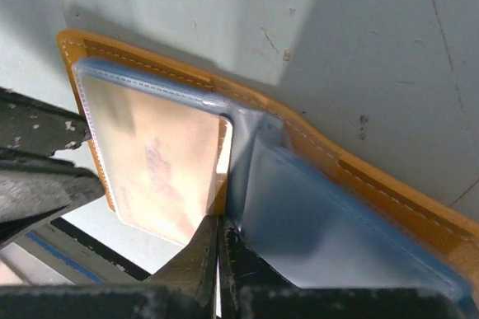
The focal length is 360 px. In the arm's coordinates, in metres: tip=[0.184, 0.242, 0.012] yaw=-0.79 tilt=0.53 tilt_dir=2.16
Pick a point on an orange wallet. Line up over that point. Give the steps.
Orange wallet: at (451, 237)
Spot straight below the gripper: (222, 216)
Error right in the picture ≈ 0.071 m
Error up in the picture ≈ 0.046 m, after correcting for the viewing angle (in raw pixels, the point is below the landing spot)
Picture right, in the arm's axes = (cos(yaw), sin(yaw)) = (cos(-0.79), sin(-0.79)) = (0.704, -0.710)
Picture up, in the arm's axes = (-sin(yaw), cos(yaw)) = (0.710, 0.704)
Move = error right · picture right + error up · picture up = 0.071 · (0.704, -0.710) + 0.046 · (0.710, 0.704) = (0.083, -0.018) m
New position = tip + move = (0.184, 0.242) + (0.083, -0.018) = (0.267, 0.224) m
Length of the move = √(0.083² + (-0.018)²) = 0.085 m
Lined up before the move (within 0.02 m)? 0.085 ≥ 0.02, so no
